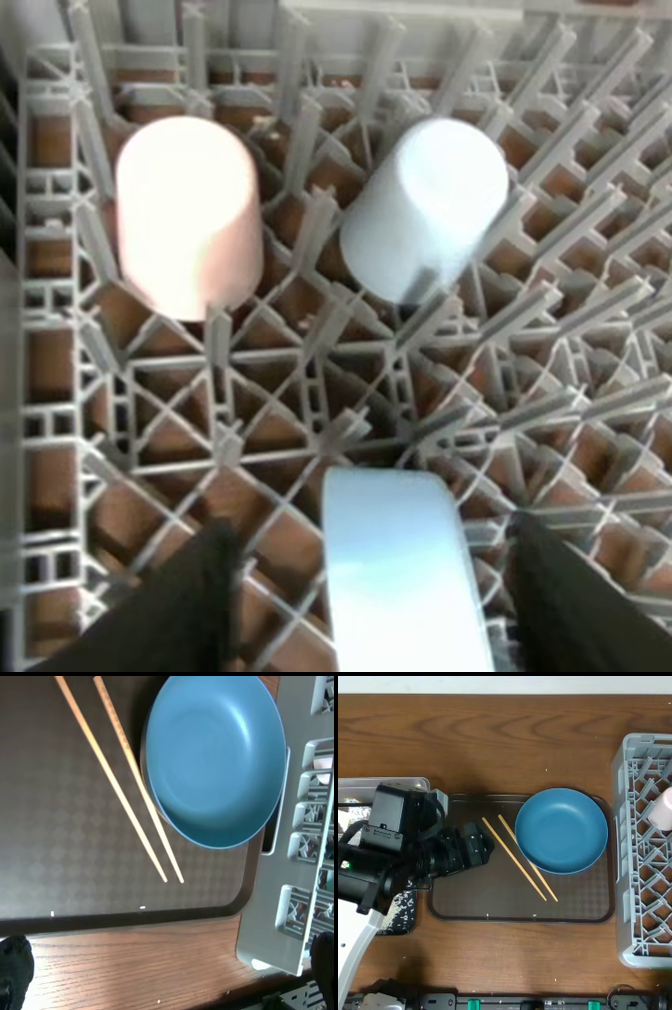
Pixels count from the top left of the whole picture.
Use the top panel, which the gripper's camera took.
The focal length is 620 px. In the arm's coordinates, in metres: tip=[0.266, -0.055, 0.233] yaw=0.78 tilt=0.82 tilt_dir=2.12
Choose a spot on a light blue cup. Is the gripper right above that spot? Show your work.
Light blue cup: at (425, 207)
Going straight down, the gripper lands at: (246, 574)
Offset right in the image ≈ 0.066 m
Offset up in the image ≈ 0.164 m
Image right, in the arm's axes = (cos(yaw), sin(yaw)) = (cos(0.78), sin(0.78)) = (0.711, 0.703)
Image up, in the arm's axes = (-sin(yaw), cos(yaw)) = (-0.703, 0.711)
Move = offset right · image right + offset up · image up = 0.066 · (0.711, 0.703) + 0.164 · (-0.703, 0.711) = (-0.068, 0.163) m
New position = tip + move = (0.266, -0.055) + (-0.068, 0.163) = (0.198, 0.108) m
Length of the move = √((-0.068)² + 0.163²) = 0.177 m
Lined up (within 0.02 m)? 0.177 ≥ 0.02, so no
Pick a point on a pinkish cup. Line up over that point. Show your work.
Pinkish cup: at (190, 216)
Going straight down, the gripper lands at: (246, 574)
Offset right in the image ≈ -0.040 m
Offset up in the image ≈ 0.137 m
Image right, in the arm's axes = (cos(yaw), sin(yaw)) = (cos(0.78), sin(0.78)) = (0.711, 0.703)
Image up, in the arm's axes = (-sin(yaw), cos(yaw)) = (-0.703, 0.711)
Move = offset right · image right + offset up · image up = -0.040 · (0.711, 0.703) + 0.137 · (-0.703, 0.711) = (-0.125, 0.069) m
New position = tip + move = (0.266, -0.055) + (-0.125, 0.069) = (0.141, 0.014) m
Length of the move = √((-0.125)² + 0.069²) = 0.143 m
Already lined up (within 0.02 m)? 0.143 ≥ 0.02, so no
